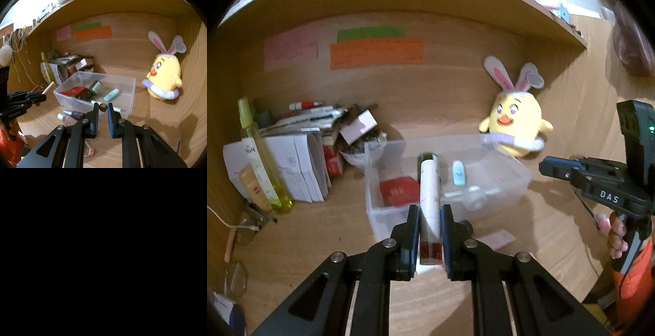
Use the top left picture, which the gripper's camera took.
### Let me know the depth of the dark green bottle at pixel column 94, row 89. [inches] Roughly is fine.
12 in

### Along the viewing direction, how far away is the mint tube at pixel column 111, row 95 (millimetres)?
299 mm

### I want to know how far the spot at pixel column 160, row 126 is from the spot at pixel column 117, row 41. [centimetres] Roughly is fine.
38 cm

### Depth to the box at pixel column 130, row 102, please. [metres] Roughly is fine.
0.19 m

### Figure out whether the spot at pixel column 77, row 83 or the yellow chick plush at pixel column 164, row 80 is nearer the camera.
the yellow chick plush at pixel column 164, row 80

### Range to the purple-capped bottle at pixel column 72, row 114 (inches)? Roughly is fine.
9 in

